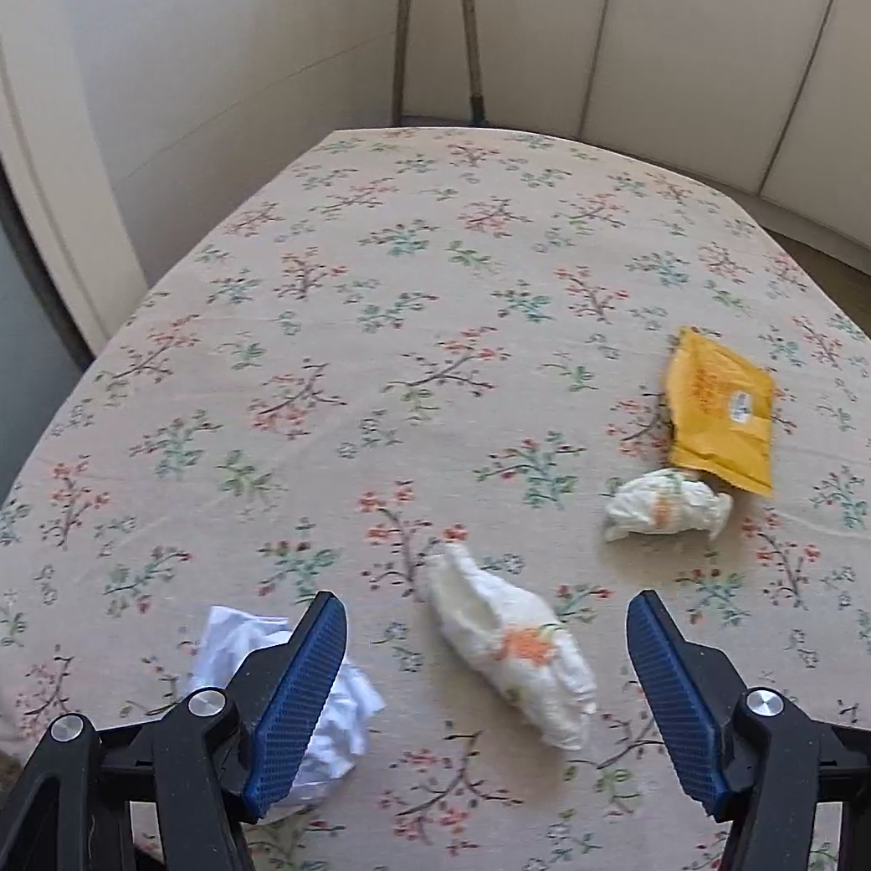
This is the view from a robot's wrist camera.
- With the camera turned upside down around its lens axis, which side of the white tissue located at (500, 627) would the yellow snack wrapper be on, right or left?
- Left
- Sorting items by how far they are from the camera, farthest first, does the yellow snack wrapper come after the white tissue?
- No
- When the yellow snack wrapper is spotted after the white tissue during a straight side-to-side glance across the photo, toward which side, left or right, is the glance moving?
- Right
- Which is safer from a crop that removes the bottom part of the photo, the white tissue or the yellow snack wrapper?
- The yellow snack wrapper
